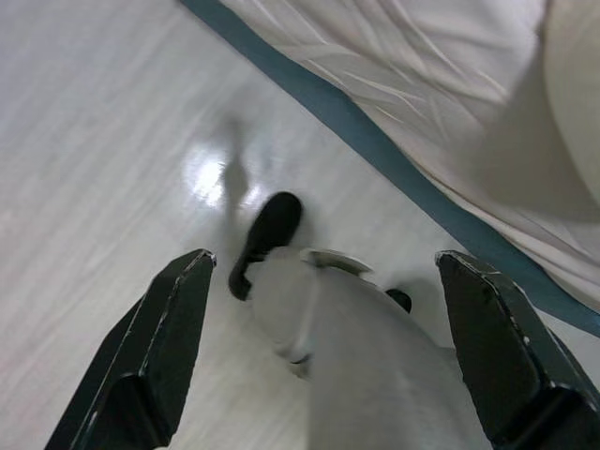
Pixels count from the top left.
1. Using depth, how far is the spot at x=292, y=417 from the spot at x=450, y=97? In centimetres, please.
60.0 cm
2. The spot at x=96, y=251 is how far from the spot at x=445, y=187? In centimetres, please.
52.9 cm
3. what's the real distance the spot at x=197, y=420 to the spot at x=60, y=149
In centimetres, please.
50.0 cm
